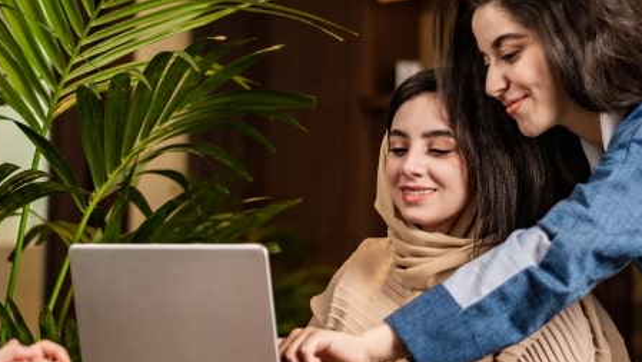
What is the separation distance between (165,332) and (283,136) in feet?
9.57

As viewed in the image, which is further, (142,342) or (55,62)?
(55,62)

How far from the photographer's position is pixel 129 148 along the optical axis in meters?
2.27

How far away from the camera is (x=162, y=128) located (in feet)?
7.55

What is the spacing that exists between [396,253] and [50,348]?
36.9 inches

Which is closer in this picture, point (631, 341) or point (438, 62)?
point (438, 62)

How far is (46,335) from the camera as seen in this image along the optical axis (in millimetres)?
2249

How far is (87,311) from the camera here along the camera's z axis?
6.00 ft

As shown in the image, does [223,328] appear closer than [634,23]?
Yes

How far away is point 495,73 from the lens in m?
2.07

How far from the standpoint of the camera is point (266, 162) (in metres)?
4.70

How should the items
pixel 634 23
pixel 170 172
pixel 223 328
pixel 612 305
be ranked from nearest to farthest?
pixel 223 328 < pixel 634 23 < pixel 170 172 < pixel 612 305

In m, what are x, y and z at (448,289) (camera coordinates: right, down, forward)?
(0.16, 0.14, 1.71)

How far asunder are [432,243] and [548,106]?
38 centimetres

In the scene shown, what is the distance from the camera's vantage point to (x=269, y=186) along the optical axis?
4646 millimetres

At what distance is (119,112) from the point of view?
2.23 m

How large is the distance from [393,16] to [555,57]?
2.57 m

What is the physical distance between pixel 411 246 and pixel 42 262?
2.27 metres

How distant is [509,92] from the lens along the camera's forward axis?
2060mm

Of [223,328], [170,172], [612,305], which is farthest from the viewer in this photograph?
[612,305]

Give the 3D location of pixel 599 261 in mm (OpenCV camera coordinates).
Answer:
(349, 100, 1710)

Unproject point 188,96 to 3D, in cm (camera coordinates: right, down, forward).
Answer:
(-22, -14, 226)

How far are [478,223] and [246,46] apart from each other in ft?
8.42
